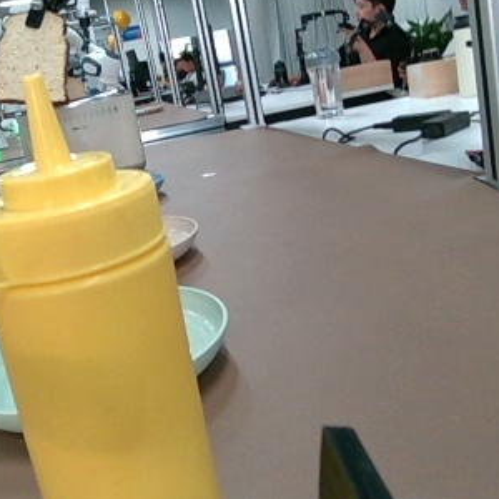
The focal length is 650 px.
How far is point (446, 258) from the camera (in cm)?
54.7
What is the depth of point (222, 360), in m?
0.444
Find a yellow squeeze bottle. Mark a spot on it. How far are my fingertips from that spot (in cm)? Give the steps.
Where the fingertips would meet: at (137, 440), depth: about 16.4 cm
Yellow squeeze bottle: at (74, 256), depth: about 18.8 cm
Ahead = object depth - fingertip depth = 18.8 - 16.4 = 2.4 cm
Right of the fingertips: about -2.0 cm
Down from the fingertips: about -4.5 cm
Straight-line distance = sqrt(ahead^2 + right^2 + down^2) = sqrt(2.4^2 + (-2.0)^2 + (-4.5)^2) = 5.5 cm
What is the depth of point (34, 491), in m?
0.335
